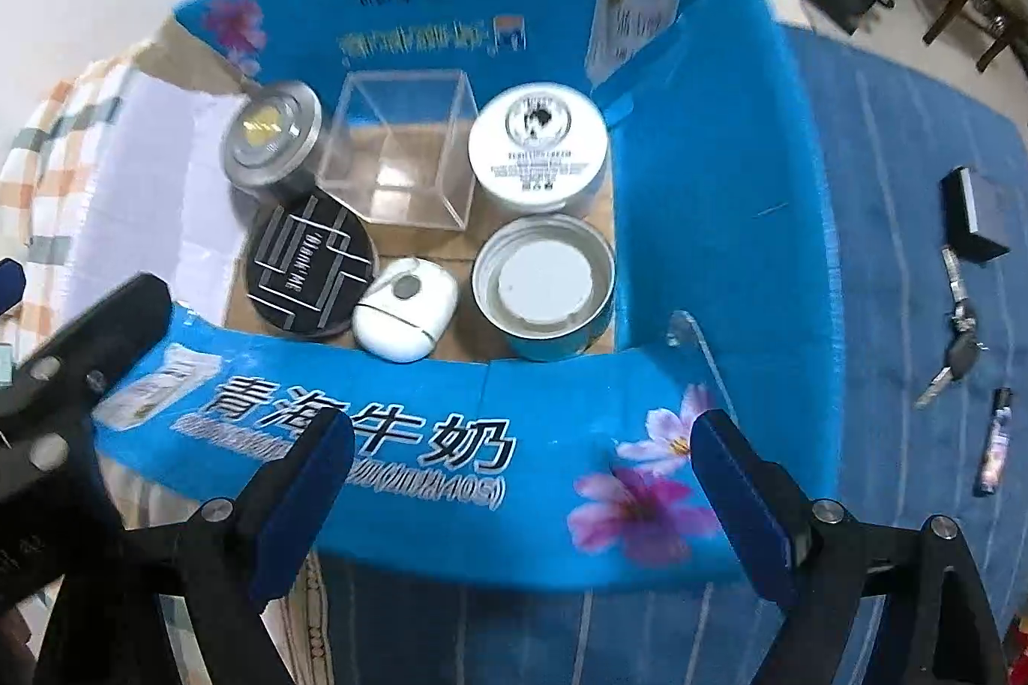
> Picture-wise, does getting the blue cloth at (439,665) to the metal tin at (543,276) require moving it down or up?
up
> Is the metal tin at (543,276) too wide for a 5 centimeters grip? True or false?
true
